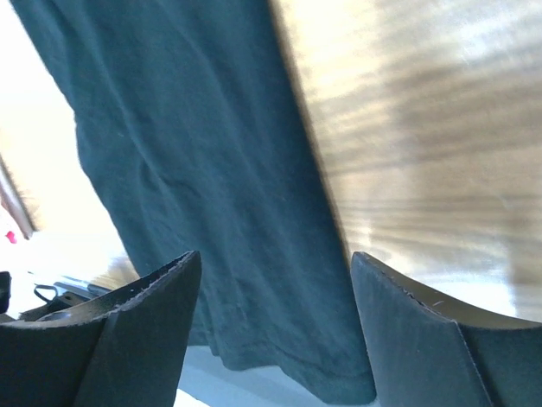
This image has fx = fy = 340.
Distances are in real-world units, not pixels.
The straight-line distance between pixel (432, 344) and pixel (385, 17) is 123 millimeters.
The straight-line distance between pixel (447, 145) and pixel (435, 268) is 65 millimeters.
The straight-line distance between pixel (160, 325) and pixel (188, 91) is 172 millimeters.
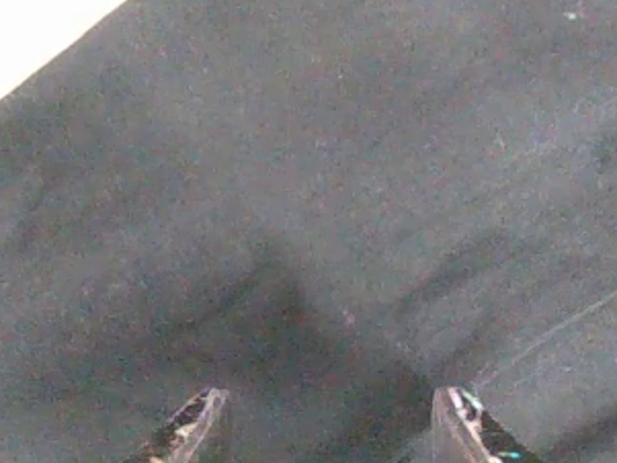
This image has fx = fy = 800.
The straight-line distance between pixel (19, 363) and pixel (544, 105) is 115 millimeters.
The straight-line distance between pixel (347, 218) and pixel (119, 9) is 60 millimeters.
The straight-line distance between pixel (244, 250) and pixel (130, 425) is 42 millimeters.
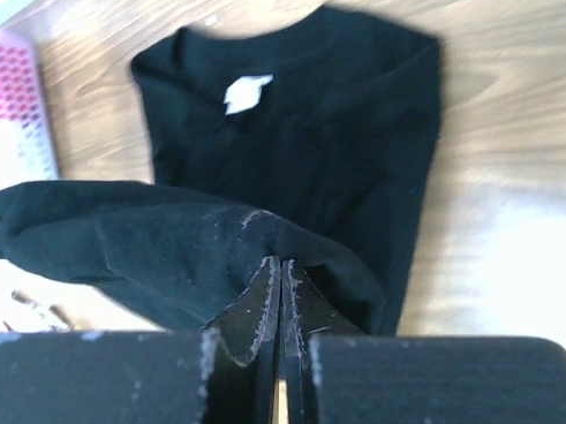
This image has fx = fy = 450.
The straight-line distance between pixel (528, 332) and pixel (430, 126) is 126 millimeters.
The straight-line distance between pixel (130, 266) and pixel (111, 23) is 290 millimeters.
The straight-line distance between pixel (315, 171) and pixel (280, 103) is 55 millimeters.
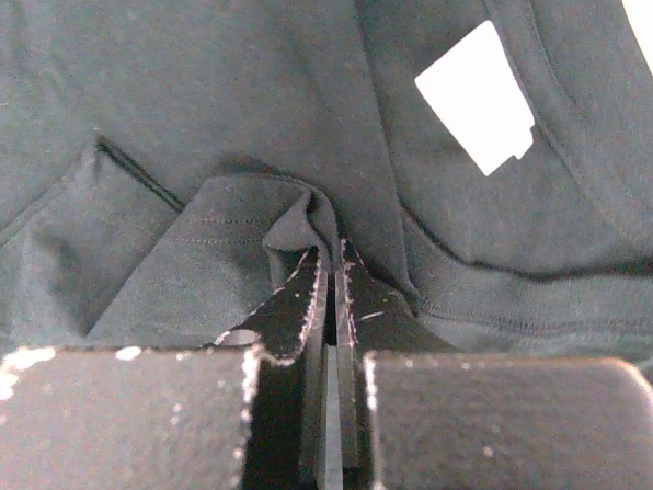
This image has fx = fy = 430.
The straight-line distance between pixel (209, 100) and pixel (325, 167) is 51 millimeters.
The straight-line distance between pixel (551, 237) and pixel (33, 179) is 224 millimeters.
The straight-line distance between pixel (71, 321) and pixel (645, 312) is 247 millimeters.
